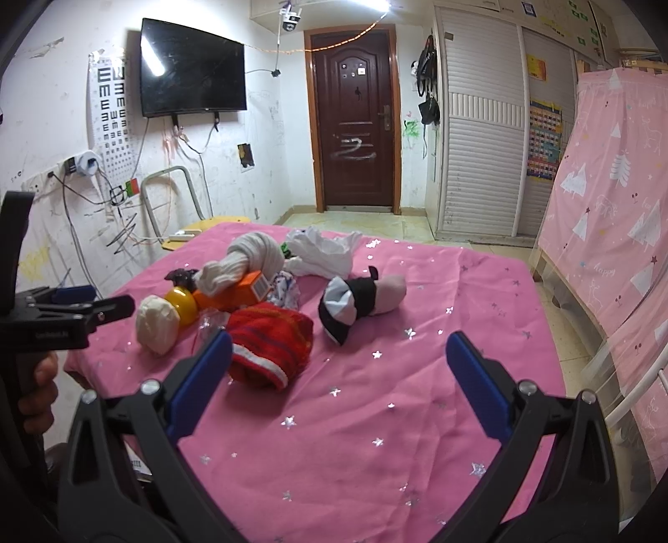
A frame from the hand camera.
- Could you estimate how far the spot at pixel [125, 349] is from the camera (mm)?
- 198 mm
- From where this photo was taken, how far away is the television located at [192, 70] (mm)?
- 934 mm
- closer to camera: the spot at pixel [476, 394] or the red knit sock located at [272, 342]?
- the spot at pixel [476, 394]
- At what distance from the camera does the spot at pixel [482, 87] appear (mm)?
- 1367 mm
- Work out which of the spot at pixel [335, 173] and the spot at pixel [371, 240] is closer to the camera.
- the spot at pixel [371, 240]
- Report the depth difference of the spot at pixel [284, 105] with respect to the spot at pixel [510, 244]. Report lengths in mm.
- 333 mm
